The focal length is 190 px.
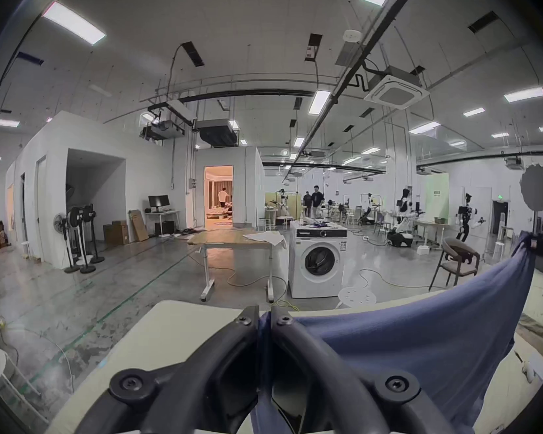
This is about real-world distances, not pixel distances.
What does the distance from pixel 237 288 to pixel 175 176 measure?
525.6cm

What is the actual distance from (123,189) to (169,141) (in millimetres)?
2670

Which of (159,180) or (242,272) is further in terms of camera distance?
(159,180)

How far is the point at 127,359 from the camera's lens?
16.41 inches

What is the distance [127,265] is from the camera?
2662 millimetres

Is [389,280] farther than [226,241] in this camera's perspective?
Yes

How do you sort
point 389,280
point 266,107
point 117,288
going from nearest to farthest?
point 117,288
point 389,280
point 266,107

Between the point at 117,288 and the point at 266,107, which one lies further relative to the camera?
the point at 266,107

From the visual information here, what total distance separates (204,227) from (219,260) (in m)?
3.697

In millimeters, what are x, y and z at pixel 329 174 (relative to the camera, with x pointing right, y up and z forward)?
(2610, 1933, 8073)

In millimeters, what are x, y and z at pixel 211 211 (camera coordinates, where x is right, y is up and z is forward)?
(-2376, 234, 7059)

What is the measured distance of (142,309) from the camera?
153.7 cm

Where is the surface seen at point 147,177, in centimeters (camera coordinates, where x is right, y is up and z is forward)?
(-386.3, 128.8, 490.4)

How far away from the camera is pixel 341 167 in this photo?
25.885 feet

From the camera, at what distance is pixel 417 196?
5.875m

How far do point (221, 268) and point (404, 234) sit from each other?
179.98 inches

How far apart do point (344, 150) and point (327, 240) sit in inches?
313.45

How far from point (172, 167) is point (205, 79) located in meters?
3.289

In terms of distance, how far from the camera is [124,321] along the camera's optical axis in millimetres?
1259

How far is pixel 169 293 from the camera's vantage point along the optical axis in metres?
1.959

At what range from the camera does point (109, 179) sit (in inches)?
152.97

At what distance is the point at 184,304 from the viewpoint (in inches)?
35.25

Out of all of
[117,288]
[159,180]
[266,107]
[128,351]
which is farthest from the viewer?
[266,107]
